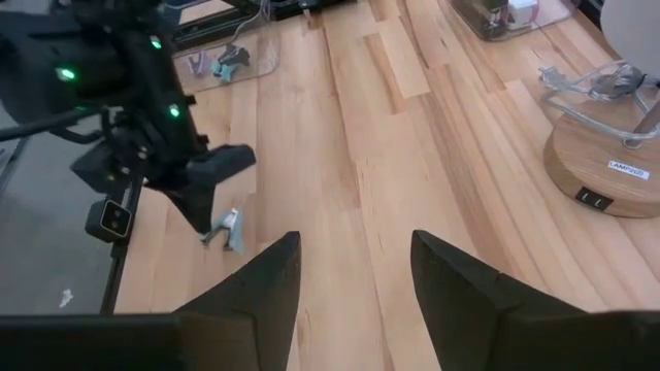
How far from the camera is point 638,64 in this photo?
0.767 ft

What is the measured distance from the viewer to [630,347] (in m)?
0.038

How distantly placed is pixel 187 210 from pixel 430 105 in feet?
1.155

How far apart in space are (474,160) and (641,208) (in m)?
0.164

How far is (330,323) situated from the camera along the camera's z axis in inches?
13.97

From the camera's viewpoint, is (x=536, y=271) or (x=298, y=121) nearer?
(x=536, y=271)

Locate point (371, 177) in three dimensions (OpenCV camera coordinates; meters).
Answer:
(0.058, -0.013, 0.439)

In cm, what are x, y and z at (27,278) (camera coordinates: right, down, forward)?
(-147.8, 45.0, 163.3)

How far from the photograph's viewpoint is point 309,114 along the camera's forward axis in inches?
20.70

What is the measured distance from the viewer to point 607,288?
313 mm

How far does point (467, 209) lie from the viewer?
385mm

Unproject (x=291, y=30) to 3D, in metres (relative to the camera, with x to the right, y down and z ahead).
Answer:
(-0.072, -0.313, 0.665)

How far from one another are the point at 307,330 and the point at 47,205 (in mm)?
2195

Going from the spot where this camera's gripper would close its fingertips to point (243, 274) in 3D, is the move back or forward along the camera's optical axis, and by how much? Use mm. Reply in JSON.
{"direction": "back", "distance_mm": 35}

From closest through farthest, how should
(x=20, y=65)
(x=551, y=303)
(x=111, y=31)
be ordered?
(x=551, y=303), (x=20, y=65), (x=111, y=31)

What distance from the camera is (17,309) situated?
154.7 cm

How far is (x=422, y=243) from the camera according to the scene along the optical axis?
95 millimetres

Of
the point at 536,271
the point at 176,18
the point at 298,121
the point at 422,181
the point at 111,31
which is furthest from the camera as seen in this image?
the point at 176,18

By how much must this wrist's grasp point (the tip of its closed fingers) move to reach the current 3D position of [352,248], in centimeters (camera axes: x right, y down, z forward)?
(1.9, 5.4, 28.4)

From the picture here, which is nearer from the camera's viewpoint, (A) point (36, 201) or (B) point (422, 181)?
(B) point (422, 181)

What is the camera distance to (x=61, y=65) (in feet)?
0.739

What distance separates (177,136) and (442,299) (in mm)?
282

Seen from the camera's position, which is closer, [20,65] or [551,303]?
[551,303]

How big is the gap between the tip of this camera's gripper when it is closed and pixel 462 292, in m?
0.041

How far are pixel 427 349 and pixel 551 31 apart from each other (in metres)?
0.494

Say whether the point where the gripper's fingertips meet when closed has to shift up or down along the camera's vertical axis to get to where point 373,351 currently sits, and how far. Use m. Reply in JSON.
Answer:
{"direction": "down", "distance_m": 0.145}

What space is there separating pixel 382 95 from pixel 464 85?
4.70 inches
